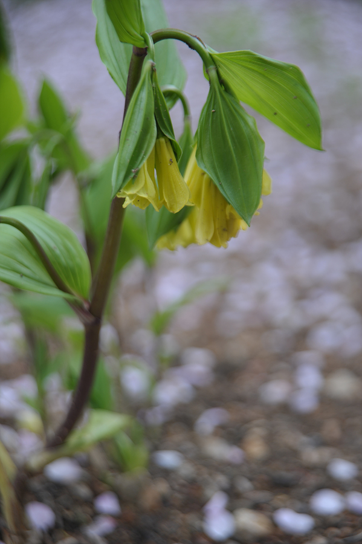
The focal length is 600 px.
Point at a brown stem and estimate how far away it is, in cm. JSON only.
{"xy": [99, 283], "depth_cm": 22.1}
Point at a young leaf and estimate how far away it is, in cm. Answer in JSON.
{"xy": [231, 150], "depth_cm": 18.8}
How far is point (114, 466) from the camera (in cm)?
31.8
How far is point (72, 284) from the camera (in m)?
0.228
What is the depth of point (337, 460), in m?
0.327
